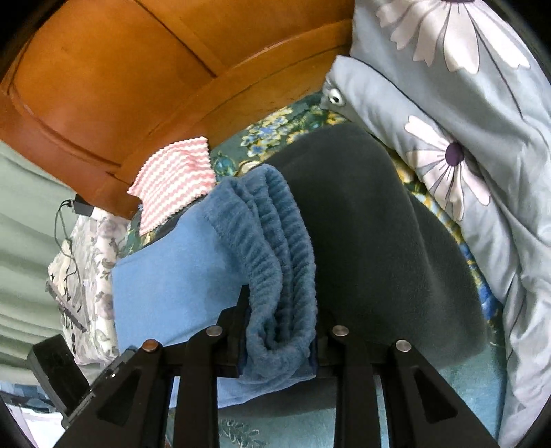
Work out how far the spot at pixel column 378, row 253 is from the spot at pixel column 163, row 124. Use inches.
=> About 15 in.
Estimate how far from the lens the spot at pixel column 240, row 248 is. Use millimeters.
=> It's about 108 mm away.
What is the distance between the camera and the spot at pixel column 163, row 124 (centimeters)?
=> That's 30 cm.
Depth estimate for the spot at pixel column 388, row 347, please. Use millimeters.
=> It's about 72 mm away.
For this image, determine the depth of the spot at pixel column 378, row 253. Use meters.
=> 0.11 m, roughly.
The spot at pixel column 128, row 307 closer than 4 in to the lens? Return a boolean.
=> false
